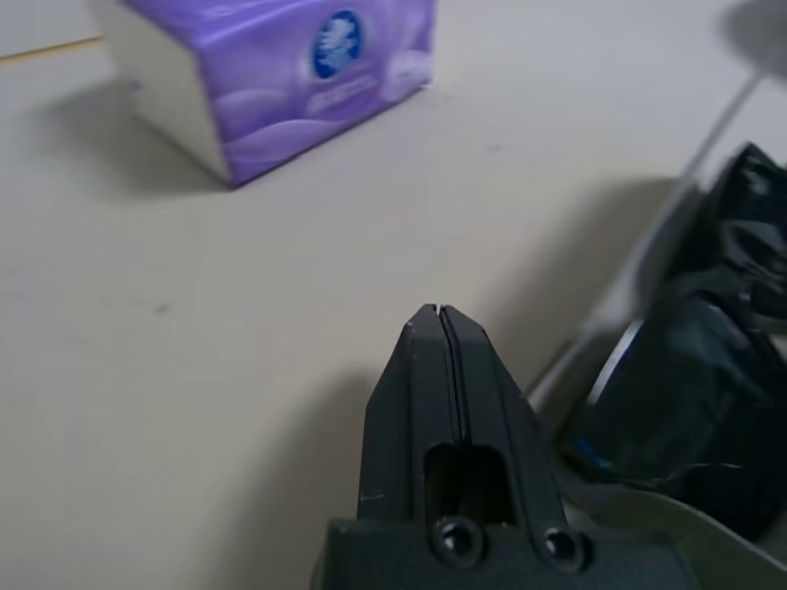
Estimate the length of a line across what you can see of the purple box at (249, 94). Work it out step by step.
True size: about 13.4 cm
Opposite edges: (130, 94), (413, 94)
Size in the image = 413 - 130 = 283 px
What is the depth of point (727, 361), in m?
0.126
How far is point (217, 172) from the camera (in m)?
0.205
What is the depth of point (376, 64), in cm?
21.8
